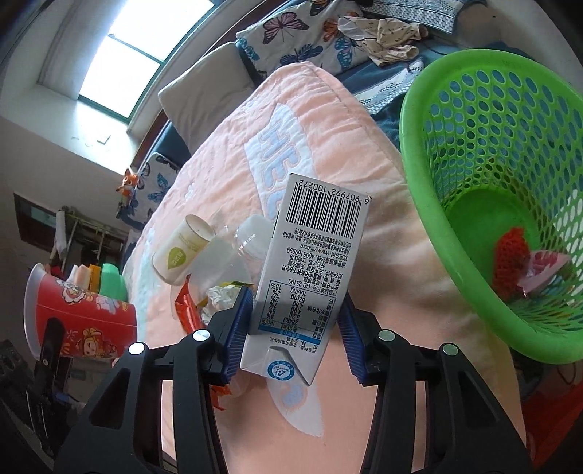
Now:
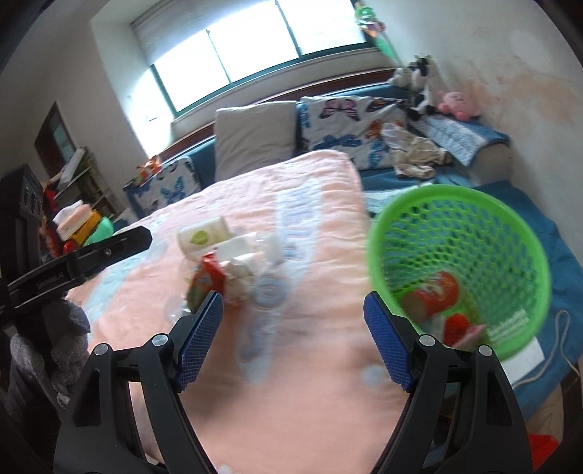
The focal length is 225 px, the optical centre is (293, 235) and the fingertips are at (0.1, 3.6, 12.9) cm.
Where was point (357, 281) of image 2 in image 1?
[416, 253]
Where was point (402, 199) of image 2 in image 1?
[425, 84]
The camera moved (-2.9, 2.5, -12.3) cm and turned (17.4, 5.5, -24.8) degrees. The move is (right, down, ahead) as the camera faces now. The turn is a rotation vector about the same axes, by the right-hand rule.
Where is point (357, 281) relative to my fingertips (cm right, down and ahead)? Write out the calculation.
Match in image 1: (416, 253)
Lens distortion: large, but it has little effect on this depth
With the camera's turn undone = (416, 253) rotated by (-17.4, -5.5, 24.8) degrees = (366, 372)
Parallax in y = 372 - 281 = 91 px
Pixels from centre = 372 - 235 = 137 px
Depth = (focal length * move down - pixels from centre * move ahead) / parallax = (225 * 2.5 - 137 * (-12.3)) / 91 = (562.5 - (-1685.1)) / 91 = 2247.6 / 91 = 24.7 cm
Right of the camera ≈ 7.4 cm
Down from the camera ≈ 5.3 cm
Offset = (right, down, depth) - fingertips = (7.4, 5.3, 24.7) - (0.1, 3.6, 12.9) = (7.3, 1.7, 11.8) cm
Between the fingers? no
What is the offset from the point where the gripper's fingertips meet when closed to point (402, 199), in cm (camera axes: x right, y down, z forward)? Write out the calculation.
Match in image 1: (425, 84)
Lens distortion: too large to triangulate
Depth ≈ 28.8 cm
Right of the camera ≈ 15.4 cm
Down from the camera ≈ -5.0 cm
Offset = (right, down, depth) - fingertips = (15.4, -5.0, 28.8) - (0.1, 3.6, 12.9) = (15.3, -8.6, 15.9) cm
Between the fingers? no
